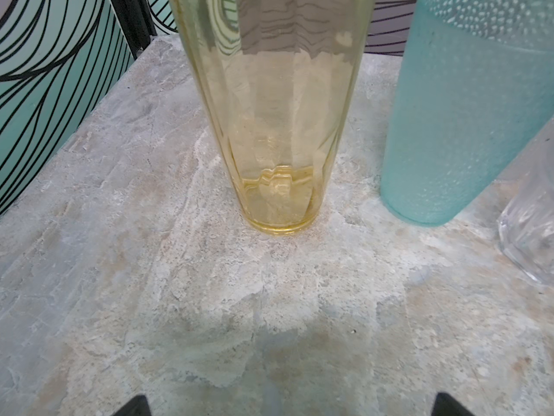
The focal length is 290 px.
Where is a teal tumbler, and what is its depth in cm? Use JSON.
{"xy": [524, 57], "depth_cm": 10.7}
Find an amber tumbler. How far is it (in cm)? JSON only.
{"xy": [272, 30], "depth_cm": 9.4}
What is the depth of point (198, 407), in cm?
14.7
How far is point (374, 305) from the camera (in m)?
0.17
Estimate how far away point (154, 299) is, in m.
0.18
